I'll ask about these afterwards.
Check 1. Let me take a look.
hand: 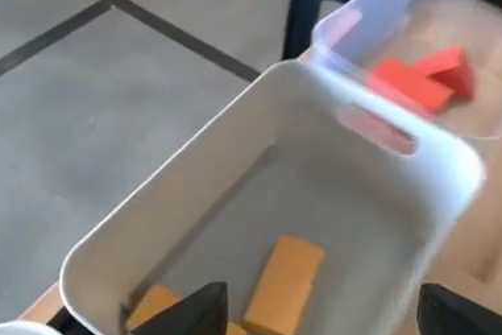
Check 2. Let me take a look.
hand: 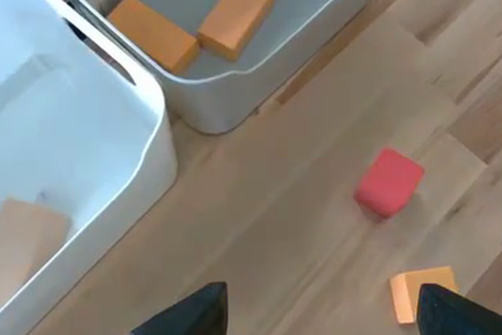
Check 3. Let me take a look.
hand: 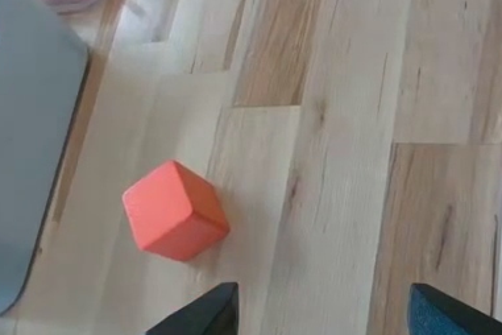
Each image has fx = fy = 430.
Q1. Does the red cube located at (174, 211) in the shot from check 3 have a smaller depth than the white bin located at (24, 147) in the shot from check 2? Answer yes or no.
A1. yes

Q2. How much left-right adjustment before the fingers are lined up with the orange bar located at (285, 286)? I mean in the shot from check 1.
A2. 14 millimetres to the left

